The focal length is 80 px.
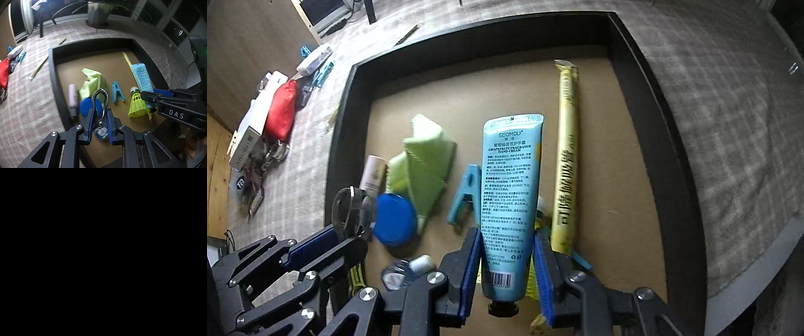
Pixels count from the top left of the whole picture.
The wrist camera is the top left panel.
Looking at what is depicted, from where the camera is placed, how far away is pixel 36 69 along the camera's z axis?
0.191 meters

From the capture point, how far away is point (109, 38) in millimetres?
257

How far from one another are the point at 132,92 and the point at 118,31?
36.4cm

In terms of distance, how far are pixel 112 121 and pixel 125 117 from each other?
128 millimetres

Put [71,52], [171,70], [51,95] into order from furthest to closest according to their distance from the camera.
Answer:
[171,70], [71,52], [51,95]

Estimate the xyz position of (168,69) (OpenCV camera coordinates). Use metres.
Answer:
(0.374, -0.087, 0.365)

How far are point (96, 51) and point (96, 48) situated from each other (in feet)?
0.034

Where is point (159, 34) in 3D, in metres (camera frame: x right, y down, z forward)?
(0.658, -0.591, 0.694)

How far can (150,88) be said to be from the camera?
154 mm

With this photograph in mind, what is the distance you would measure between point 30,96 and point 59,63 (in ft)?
0.426

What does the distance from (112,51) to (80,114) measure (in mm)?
237

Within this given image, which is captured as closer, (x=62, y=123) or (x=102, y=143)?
(x=62, y=123)

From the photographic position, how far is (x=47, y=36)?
0.270 meters

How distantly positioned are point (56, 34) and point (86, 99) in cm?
33.4

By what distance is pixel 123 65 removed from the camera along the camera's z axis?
0.885 feet

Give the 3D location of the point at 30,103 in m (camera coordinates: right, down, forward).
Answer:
(-0.188, 0.048, 0.149)

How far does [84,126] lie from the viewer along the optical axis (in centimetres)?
7.7

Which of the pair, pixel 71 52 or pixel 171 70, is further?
pixel 171 70

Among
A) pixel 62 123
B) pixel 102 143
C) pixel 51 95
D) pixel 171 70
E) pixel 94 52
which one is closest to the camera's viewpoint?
pixel 62 123

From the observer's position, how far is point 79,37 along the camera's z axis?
29.8 centimetres

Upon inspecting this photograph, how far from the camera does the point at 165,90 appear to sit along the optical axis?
5.50 inches

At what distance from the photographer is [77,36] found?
0.299 meters
